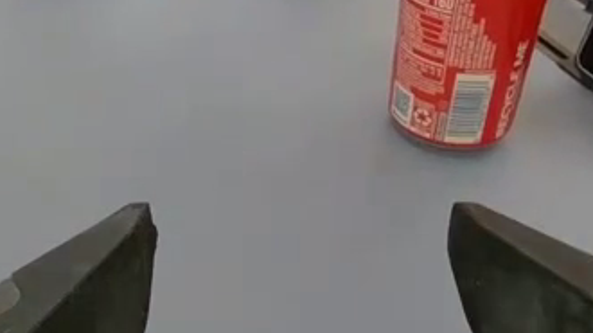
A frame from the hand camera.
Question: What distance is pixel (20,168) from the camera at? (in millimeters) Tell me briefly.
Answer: Pixel (20,168) appears at a camera distance of 289 mm.

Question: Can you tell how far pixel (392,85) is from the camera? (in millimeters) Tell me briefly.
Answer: The distance from the camera to pixel (392,85) is 319 mm.

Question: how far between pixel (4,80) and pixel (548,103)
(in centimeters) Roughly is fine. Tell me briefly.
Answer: The 3D distance between pixel (4,80) and pixel (548,103) comes to 34 cm.

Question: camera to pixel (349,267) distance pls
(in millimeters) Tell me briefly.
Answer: The camera is separated from pixel (349,267) by 253 mm.

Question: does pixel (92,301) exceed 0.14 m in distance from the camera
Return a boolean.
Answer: False

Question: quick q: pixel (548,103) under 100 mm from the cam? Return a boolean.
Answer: False

